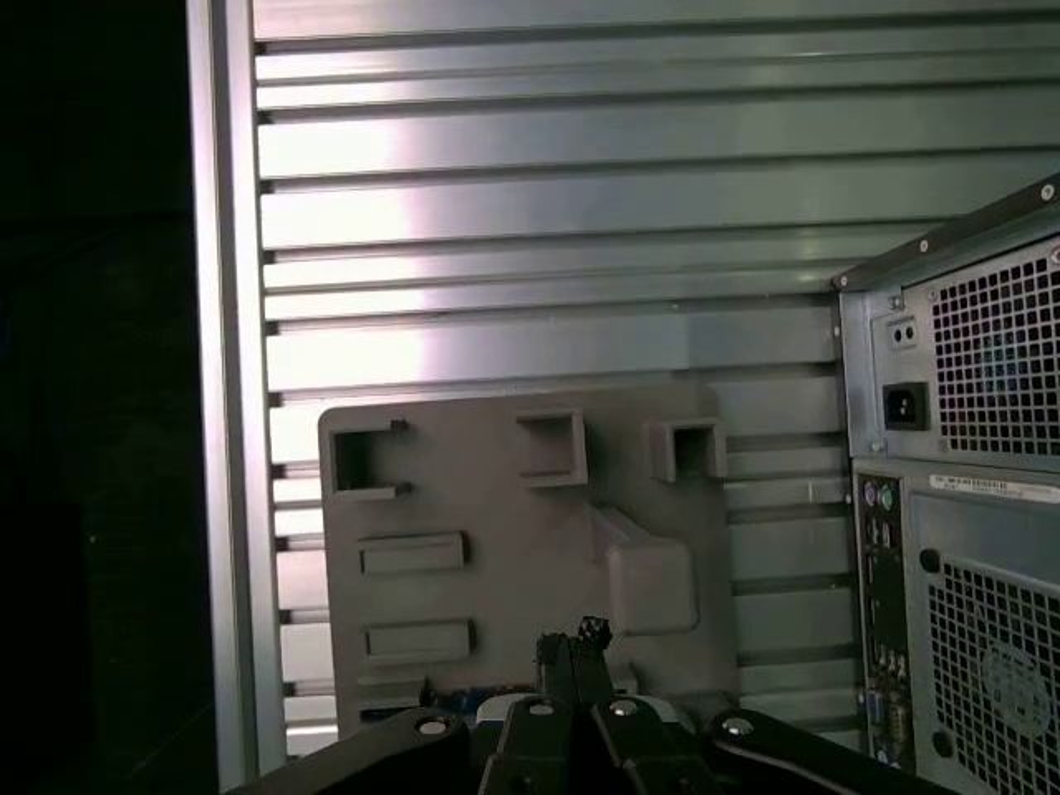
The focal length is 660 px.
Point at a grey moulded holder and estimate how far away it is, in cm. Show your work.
Pixel: (499, 499)
Edges: (326, 574), (729, 539)
Size in pixels = √((729 − 326)² + (574 − 539)²) = 405 px
Real size ≈ 21.9 cm
Depth = focal length × real size / size in pixels = 660 × 21.9 / 405 = 35.7 cm
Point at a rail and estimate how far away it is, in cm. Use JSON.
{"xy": [224, 332], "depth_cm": 36.1}
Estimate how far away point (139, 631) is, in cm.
116.4
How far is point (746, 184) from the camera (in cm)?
37.1
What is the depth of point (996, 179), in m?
0.375
